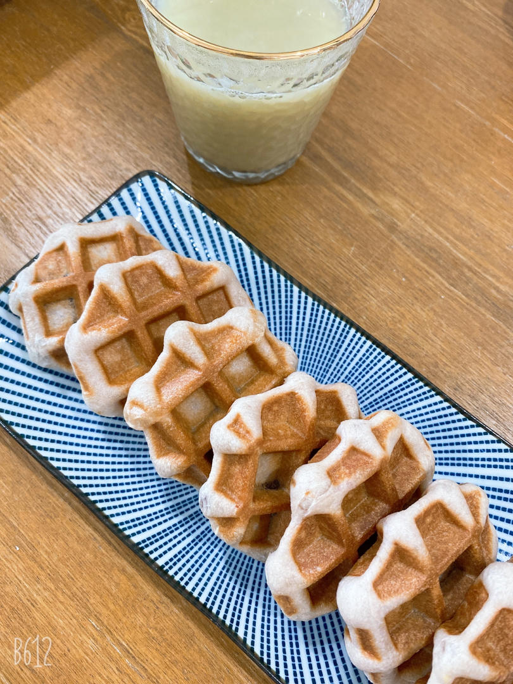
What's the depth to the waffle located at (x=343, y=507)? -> 32.1 cm
